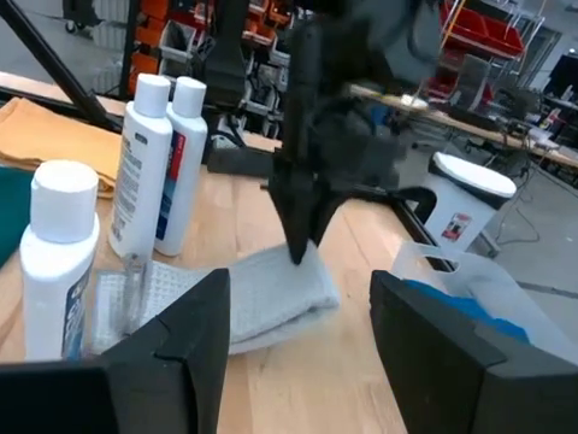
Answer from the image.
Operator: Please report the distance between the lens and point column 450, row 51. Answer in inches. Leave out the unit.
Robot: 175.1
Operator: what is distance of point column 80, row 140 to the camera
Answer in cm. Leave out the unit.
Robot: 49.4
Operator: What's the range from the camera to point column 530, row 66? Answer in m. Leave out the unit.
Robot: 4.832
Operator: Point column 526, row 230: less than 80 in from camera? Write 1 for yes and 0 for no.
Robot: 0
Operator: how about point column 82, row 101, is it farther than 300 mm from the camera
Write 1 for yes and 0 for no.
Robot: 1
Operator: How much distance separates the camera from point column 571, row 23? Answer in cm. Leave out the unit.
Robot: 461.4
